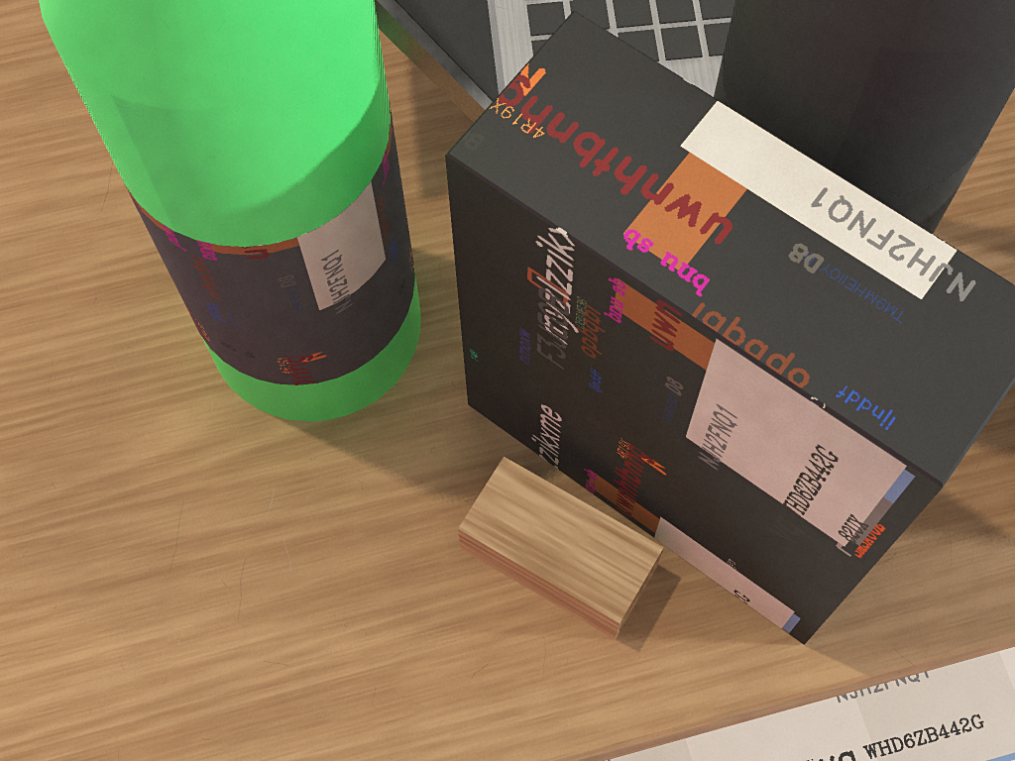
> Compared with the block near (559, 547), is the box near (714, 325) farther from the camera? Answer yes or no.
No
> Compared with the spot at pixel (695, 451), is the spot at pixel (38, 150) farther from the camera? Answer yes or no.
Yes
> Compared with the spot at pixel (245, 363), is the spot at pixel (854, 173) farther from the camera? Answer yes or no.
No
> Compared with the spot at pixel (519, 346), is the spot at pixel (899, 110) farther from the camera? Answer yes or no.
No
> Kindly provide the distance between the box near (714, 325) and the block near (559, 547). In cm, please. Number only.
17.5
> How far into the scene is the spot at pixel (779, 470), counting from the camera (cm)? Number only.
43.8
